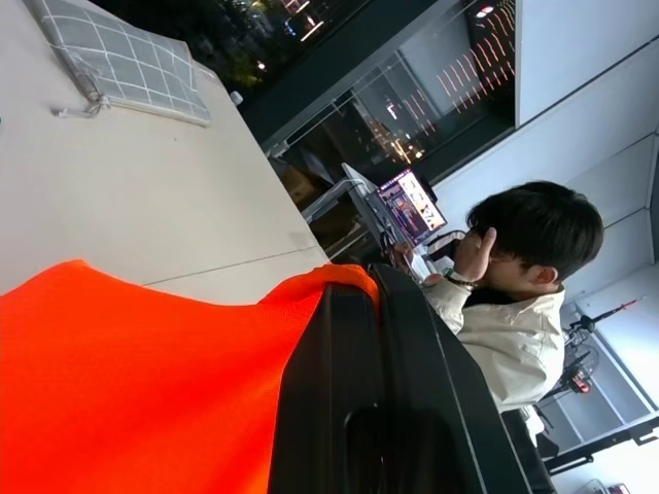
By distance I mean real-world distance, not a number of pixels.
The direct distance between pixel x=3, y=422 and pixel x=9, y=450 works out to 1 centimetre.
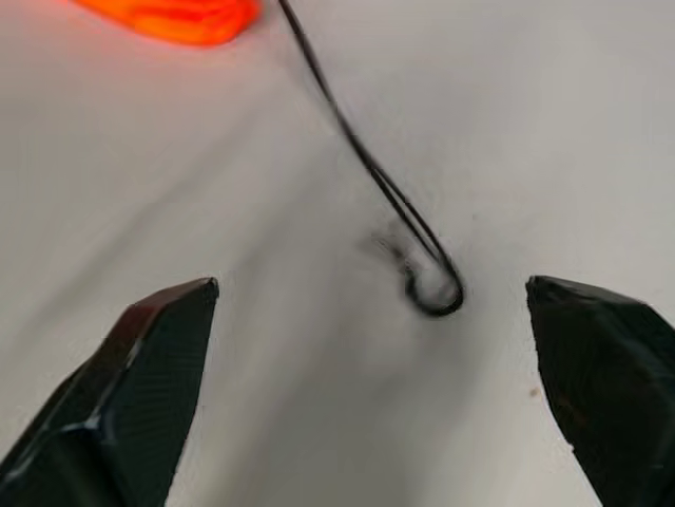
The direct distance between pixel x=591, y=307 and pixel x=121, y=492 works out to 8 centimetres.
